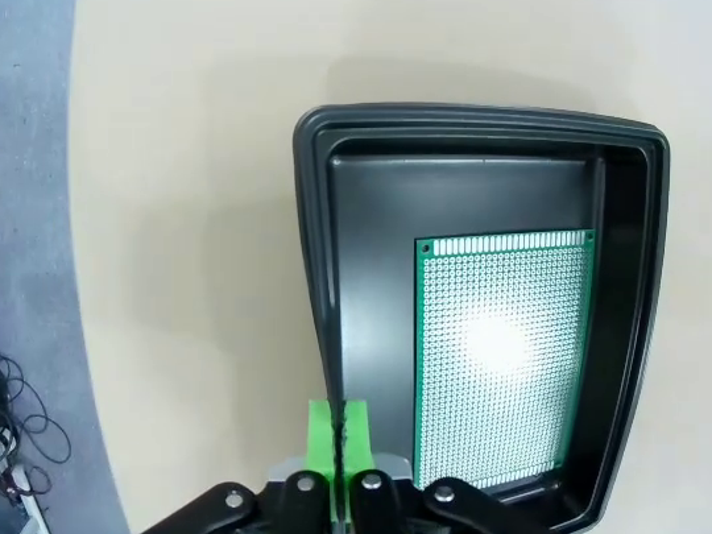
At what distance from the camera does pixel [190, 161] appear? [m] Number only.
0.171
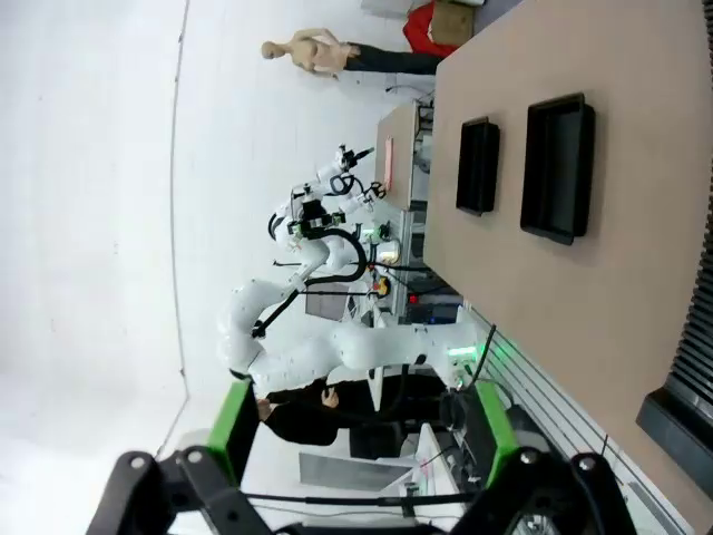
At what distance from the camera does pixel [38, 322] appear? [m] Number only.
3.346
